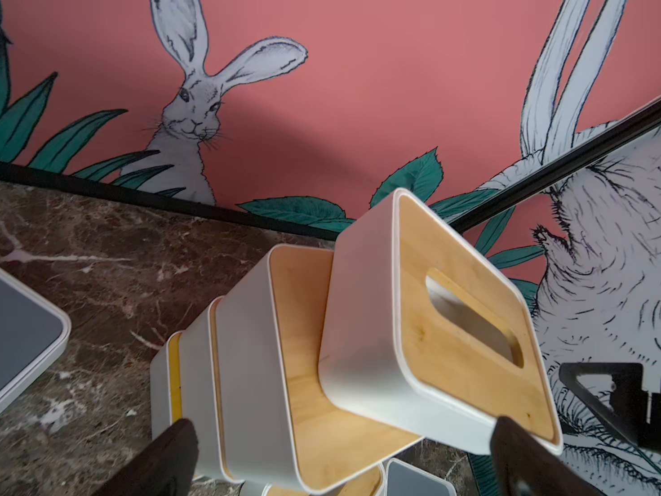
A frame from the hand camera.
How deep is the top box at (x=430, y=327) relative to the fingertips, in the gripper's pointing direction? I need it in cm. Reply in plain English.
Along the gripper's pointing direction, the top box at (x=430, y=327) lies ahead of the fingertips by 6.5 centimetres.

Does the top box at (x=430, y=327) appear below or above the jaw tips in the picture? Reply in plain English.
The top box at (x=430, y=327) appears above the jaw tips in the picture.

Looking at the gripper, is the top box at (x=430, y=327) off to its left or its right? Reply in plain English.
The side of the gripper that the top box at (x=430, y=327) is on is the right.

